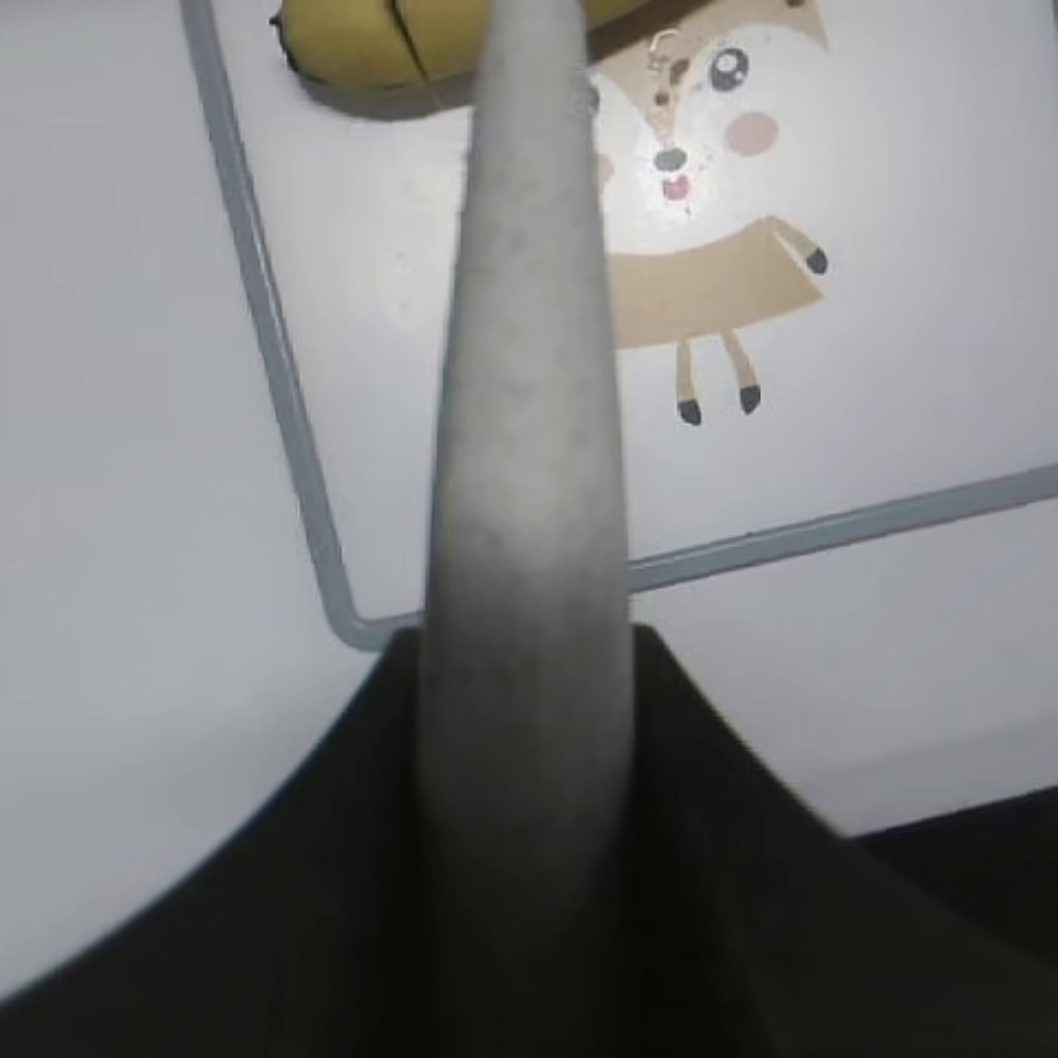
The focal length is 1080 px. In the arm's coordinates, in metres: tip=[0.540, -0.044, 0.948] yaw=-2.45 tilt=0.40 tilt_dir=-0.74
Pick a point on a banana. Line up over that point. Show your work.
Banana: at (360, 45)
Where the gripper would land: (527, 715)
Gap right in the image ~ -0.044 m
Gap up in the image ~ 0.126 m
Image right, in the arm's axes = (cos(yaw), sin(yaw)) = (cos(-2.45), sin(-2.45)) = (-0.770, -0.638)
Image up, in the arm's axes = (-sin(yaw), cos(yaw)) = (0.638, -0.770)
Move = gap right * image right + gap up * image up = -0.044 * (-0.770, -0.638) + 0.126 * (0.638, -0.770) = (0.114, -0.069) m
Target = tip + move = (0.540, -0.044) + (0.114, -0.069) = (0.654, -0.113) m
Distance to move = sqrt(0.114**2 + (-0.069)**2) = 0.133 m
Lined up before the move (within 0.02 m)? 0.133 >= 0.02, so no
